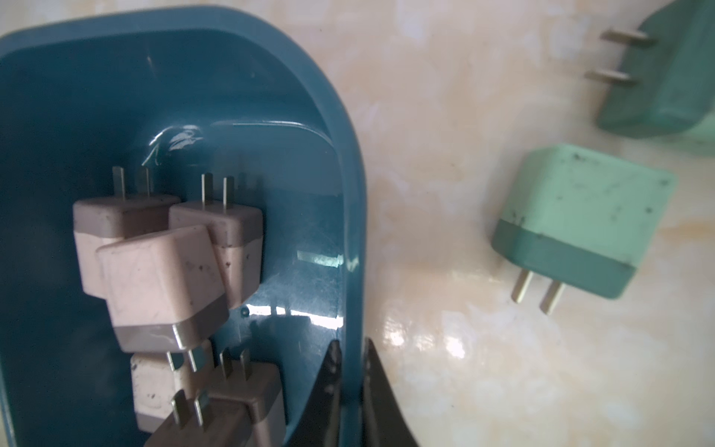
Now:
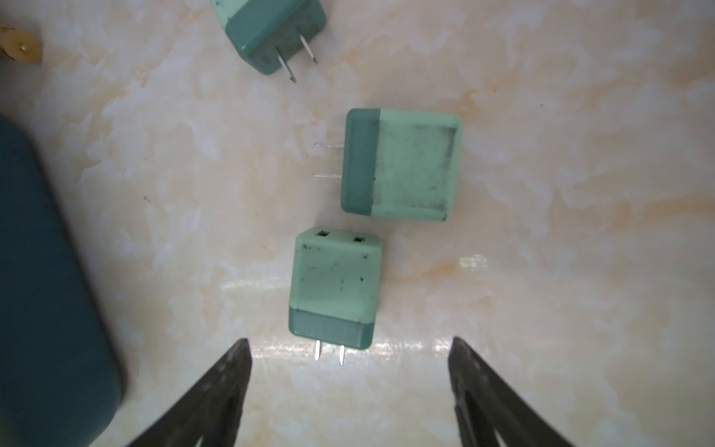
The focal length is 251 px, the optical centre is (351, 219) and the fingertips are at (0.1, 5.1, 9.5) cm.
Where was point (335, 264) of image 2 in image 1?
[615, 186]
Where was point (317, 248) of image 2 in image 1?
[594, 161]
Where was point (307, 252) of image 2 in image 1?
[578, 164]
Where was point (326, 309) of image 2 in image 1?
[583, 240]
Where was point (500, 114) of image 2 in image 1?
out of view
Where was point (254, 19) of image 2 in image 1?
out of view
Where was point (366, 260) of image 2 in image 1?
[663, 188]
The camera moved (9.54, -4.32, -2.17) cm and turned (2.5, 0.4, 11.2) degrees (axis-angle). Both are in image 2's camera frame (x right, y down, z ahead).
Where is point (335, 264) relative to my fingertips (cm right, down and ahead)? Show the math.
In image 1: (615, 186)
Lens distortion: small
With the camera's turn undone = (615, 186) rotated by (-2.5, -0.4, -11.2) degrees = (599, 148)
Disparity in x = 599 - 335 = 264 px
Pixels from centre = 599 - 351 = 248 px
Depth = (focal length · move right - pixels from centre · move ahead) / disparity = (251 · 9.54 - 248 · (-2.17)) / 264 = (2394.54 - (-538.16)) / 264 = 2932.7 / 264 = 11.1 cm
Right of the camera = (x - centre x) · depth / focal length = (335 - 351) · 11.1 / 251 = -0.7 cm
Down from the camera = (y - centre y) · depth / focal length = (264 - 219) · 11.1 / 251 = 2.0 cm
From the fingertips = (right, down, depth) - fingertips = (-0.7, 2.0, 11.1) - (0.1, 5.1, 9.5) = (-0.8, -3.1, 1.6) cm
Would the fingertips close on that exact spot? no
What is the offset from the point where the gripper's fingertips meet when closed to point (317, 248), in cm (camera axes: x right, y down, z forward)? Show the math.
In image 1: (594, 161)
Lens distortion: small
With the camera's turn undone = (594, 161) rotated by (-2.5, -0.4, -11.2) degrees = (573, 128)
Disparity in x = 573 - 317 = 256 px
Pixels from centre = 573 - 351 = 222 px
Depth = (focal length · move right - pixels from centre · move ahead) / disparity = (251 · 9.54 - 222 · (-2.17)) / 256 = (2394.54 - (-481.74)) / 256 = 2876.28 / 256 = 11.2 cm
Right of the camera = (x - centre x) · depth / focal length = (317 - 351) · 11.2 / 251 = -1.5 cm
Down from the camera = (y - centre y) · depth / focal length = (248 - 219) · 11.2 / 251 = 1.3 cm
From the fingertips = (right, down, depth) - fingertips = (-1.5, 1.3, 11.2) - (0.1, 5.1, 9.5) = (-1.6, -3.8, 1.7) cm
Would the fingertips close on that exact spot? no
